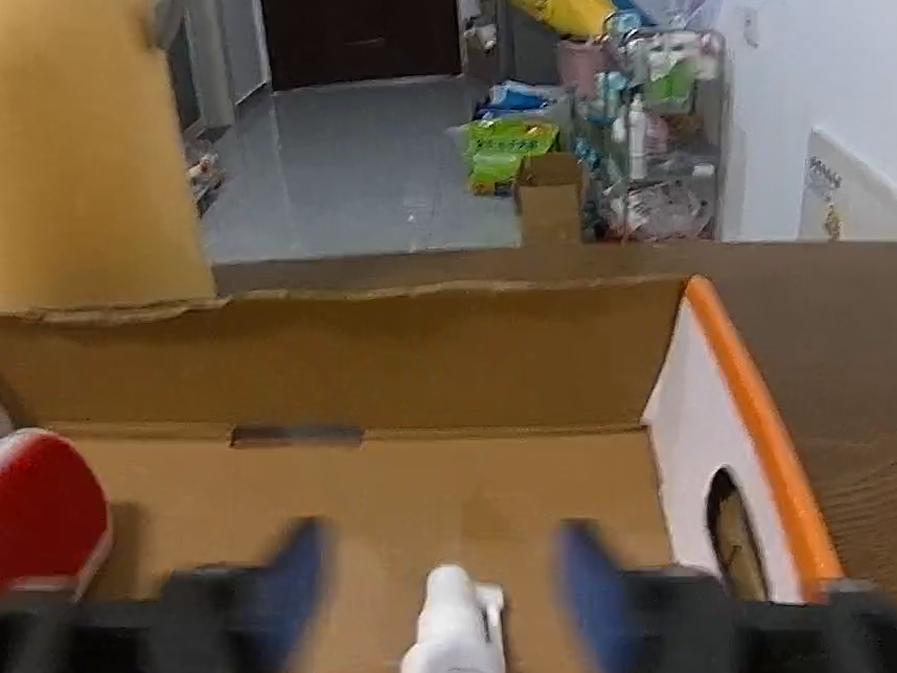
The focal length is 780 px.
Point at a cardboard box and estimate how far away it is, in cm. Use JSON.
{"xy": [550, 180], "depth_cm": 198.9}
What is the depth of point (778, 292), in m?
0.408
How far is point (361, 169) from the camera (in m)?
3.106
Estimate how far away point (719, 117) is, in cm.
174.1
